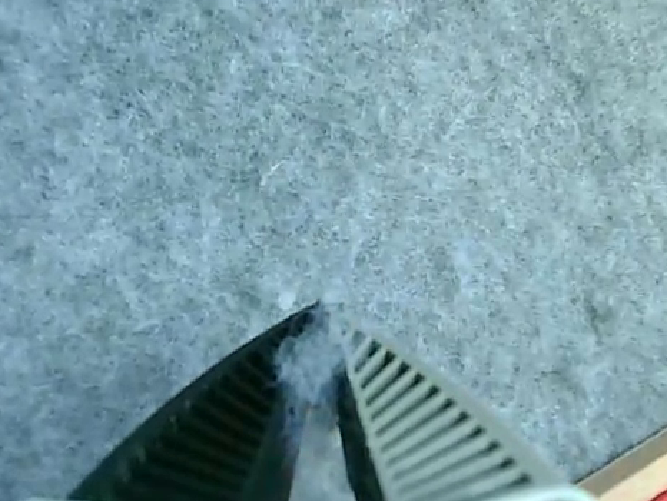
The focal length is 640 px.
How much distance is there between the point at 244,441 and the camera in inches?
3.84

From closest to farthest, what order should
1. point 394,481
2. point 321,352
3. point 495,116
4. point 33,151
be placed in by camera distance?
point 394,481
point 321,352
point 33,151
point 495,116

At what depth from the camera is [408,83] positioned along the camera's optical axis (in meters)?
0.15

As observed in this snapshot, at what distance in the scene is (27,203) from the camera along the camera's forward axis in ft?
0.46

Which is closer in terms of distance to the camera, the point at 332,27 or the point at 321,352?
the point at 321,352

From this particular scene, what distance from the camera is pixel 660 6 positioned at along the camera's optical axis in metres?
0.17

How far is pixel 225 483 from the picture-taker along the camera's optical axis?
0.09 m

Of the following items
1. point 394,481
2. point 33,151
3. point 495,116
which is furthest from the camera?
point 495,116

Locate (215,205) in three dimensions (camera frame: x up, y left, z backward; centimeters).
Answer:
(1.0, 2.7, -14.8)

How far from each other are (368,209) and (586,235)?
0.200ft

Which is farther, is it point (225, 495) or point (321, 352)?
point (321, 352)

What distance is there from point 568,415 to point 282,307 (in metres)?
0.09

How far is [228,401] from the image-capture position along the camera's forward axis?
104 millimetres

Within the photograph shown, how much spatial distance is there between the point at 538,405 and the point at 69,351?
4.62 inches

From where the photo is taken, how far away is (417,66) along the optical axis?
0.510ft

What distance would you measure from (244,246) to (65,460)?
61mm

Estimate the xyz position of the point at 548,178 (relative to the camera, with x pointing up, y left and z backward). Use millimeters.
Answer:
(19, -56, -167)

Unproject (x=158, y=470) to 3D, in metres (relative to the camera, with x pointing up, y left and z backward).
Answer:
(-0.029, 0.023, -0.088)

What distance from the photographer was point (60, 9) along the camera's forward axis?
138mm

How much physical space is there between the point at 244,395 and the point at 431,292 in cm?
7.0

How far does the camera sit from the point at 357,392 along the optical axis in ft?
0.35

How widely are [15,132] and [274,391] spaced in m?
0.08

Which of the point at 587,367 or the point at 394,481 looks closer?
the point at 394,481
